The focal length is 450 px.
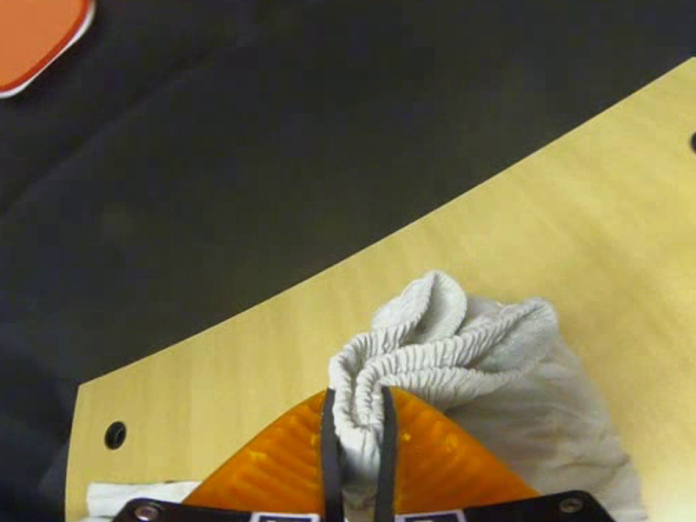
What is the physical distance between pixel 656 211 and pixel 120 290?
2.139ft

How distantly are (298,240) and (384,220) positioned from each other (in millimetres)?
109

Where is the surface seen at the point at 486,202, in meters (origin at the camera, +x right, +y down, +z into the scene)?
(0.176, -0.081, 0.536)

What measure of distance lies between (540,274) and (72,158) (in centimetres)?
49.9

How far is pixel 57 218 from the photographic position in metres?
0.422

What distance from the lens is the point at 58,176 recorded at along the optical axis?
0.383 metres

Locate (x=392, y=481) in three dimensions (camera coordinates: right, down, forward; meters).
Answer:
(0.011, 0.062, 0.096)

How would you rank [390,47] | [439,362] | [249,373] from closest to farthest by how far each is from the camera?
[439,362] → [390,47] → [249,373]

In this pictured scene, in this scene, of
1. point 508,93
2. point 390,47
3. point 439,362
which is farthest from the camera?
point 508,93

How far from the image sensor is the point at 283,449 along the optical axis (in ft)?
0.356

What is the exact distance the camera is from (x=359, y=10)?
0.334 m

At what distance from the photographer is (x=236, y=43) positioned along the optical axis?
33.3 cm

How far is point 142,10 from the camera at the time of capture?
283 millimetres

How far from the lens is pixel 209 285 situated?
55.9 centimetres

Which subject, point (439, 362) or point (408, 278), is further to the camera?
point (408, 278)

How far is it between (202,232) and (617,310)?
0.449m

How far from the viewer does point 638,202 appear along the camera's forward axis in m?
0.412

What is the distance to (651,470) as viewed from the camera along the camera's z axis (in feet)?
0.810

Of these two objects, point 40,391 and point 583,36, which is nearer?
point 583,36

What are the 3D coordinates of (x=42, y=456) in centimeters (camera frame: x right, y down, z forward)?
(-65.4, 51.6, 70.4)

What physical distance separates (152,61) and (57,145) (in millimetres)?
142

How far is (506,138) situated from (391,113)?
0.162m

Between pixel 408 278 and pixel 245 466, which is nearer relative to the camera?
pixel 245 466
